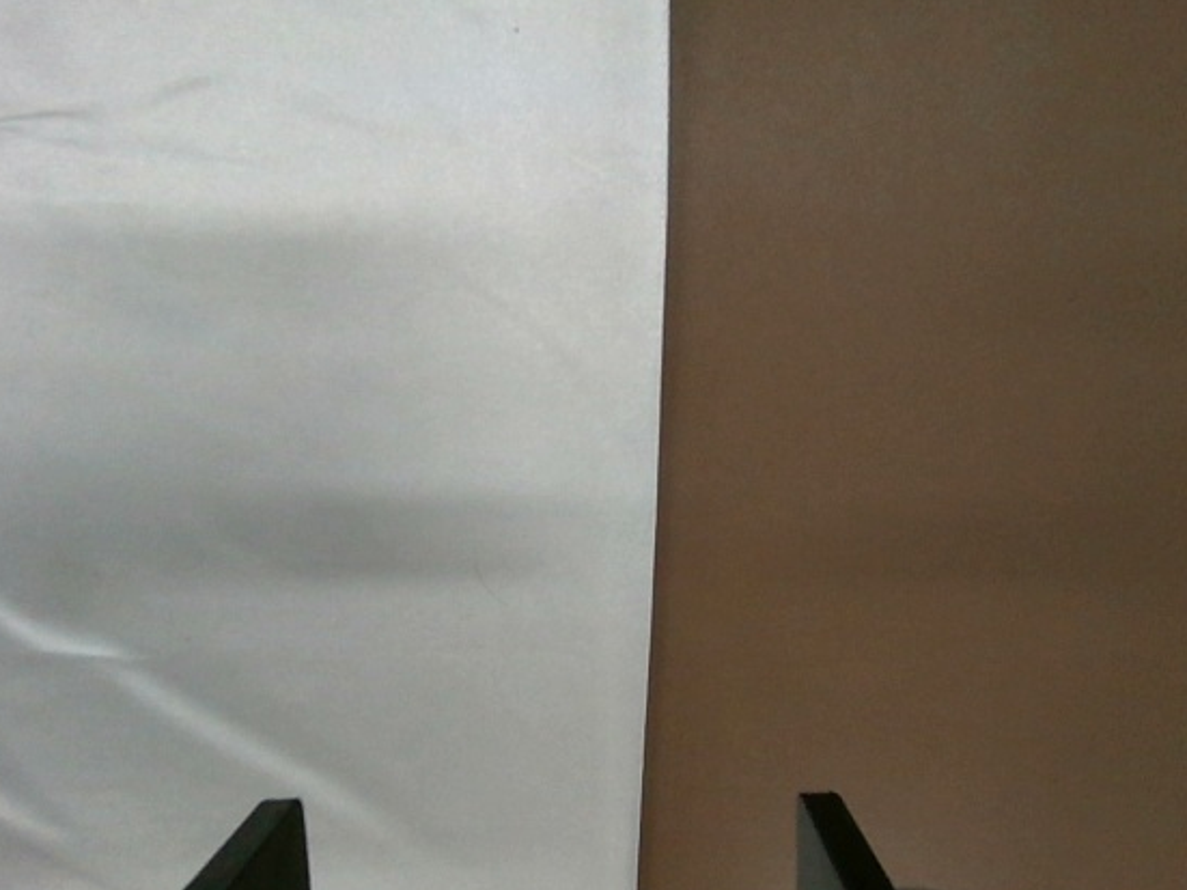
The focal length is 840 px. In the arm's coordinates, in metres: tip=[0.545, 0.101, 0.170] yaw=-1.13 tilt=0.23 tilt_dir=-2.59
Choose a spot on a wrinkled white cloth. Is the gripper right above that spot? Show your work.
Wrinkled white cloth: at (291, 263)
Going straight down, the gripper lands at: (566, 508)
Gap right in the image ≈ -0.093 m
Gap up in the image ≈ 0.094 m
Image right, in the arm's axes = (cos(yaw), sin(yaw)) = (cos(-1.13), sin(-1.13)) = (0.427, -0.904)
Image up, in the arm's axes = (-sin(yaw), cos(yaw)) = (0.904, 0.427)
Move = gap right * image right + gap up * image up = -0.093 * (0.427, -0.904) + 0.094 * (0.904, 0.427) = (0.045, 0.124) m
New position = tip + move = (0.545, 0.101) + (0.045, 0.124) = (0.590, 0.225) m
Length of the move = sqrt(0.045^2 + 0.124^2) = 0.132 m
Lined up (within 0.02 m)? 0.132 >= 0.02, so no
